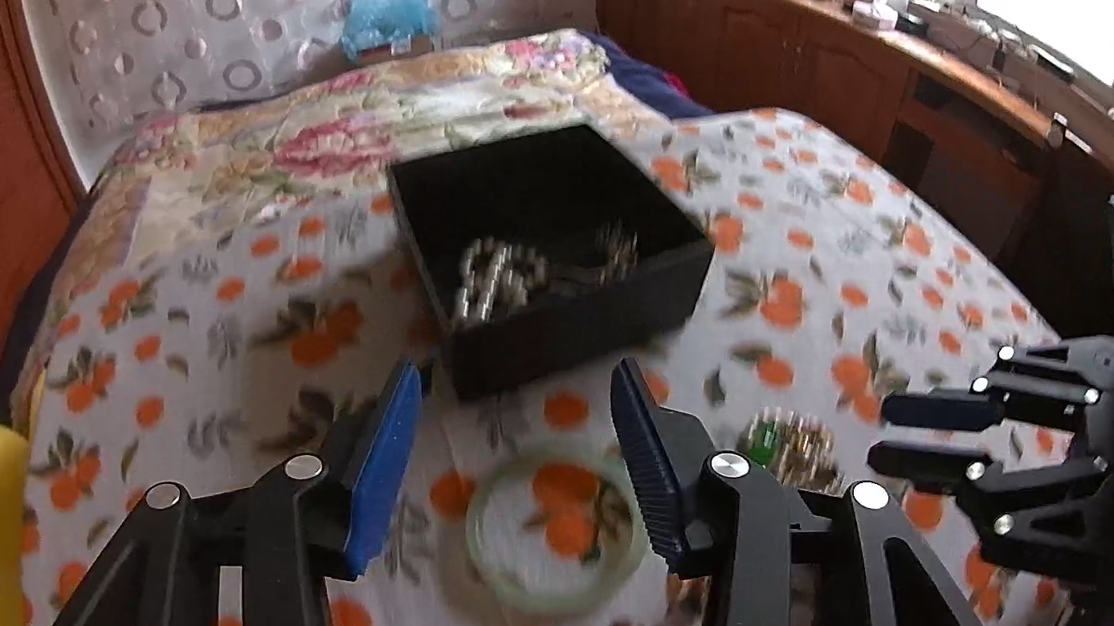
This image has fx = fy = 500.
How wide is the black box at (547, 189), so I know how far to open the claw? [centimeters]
14.2 cm
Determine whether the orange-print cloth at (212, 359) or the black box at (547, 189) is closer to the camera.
The orange-print cloth
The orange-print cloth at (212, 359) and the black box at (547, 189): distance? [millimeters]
223 mm
